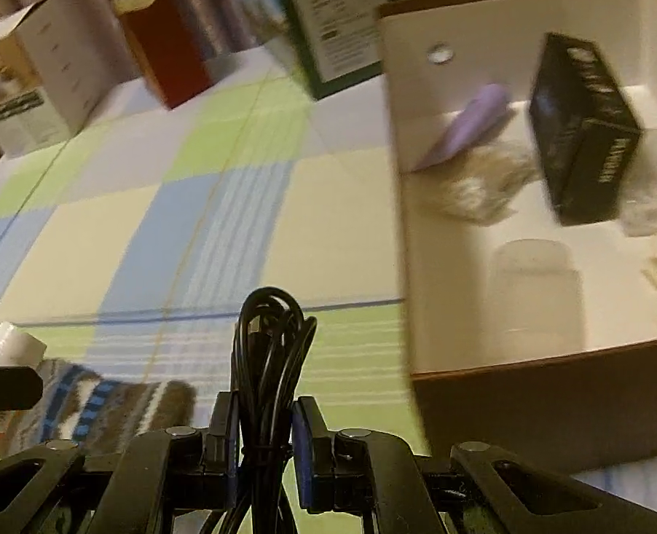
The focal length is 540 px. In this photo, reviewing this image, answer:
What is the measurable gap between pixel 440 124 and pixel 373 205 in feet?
0.358

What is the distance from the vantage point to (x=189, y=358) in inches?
14.81

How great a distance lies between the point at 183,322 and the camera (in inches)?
15.84

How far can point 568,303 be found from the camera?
320mm

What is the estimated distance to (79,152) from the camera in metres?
0.652

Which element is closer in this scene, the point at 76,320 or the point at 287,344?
the point at 287,344

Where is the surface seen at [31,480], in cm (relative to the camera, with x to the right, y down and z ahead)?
(-4.5, 3.3, 7.0)

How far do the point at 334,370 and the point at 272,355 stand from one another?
0.671 feet

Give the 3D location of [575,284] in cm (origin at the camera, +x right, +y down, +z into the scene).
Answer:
(16.0, 1.0, 32.7)

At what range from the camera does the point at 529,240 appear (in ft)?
1.180

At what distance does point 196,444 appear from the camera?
0.310ft

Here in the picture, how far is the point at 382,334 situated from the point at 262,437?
0.230 metres

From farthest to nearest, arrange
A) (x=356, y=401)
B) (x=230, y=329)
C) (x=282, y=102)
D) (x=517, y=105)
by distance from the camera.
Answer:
1. (x=282, y=102)
2. (x=517, y=105)
3. (x=230, y=329)
4. (x=356, y=401)

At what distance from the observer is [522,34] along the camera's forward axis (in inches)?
16.45

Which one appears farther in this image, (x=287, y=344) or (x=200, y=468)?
(x=287, y=344)

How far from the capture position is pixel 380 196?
1.437ft

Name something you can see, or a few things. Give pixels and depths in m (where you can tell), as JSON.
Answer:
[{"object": "coiled black cable", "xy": [270, 357]}, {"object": "knitted striped sock", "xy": [121, 411], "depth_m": 0.328}, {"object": "black carton", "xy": [583, 138], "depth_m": 0.307}, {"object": "open brown box", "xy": [594, 393], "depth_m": 0.187}, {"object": "clear cup", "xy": [536, 284]}]

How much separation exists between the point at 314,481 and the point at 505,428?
0.455ft
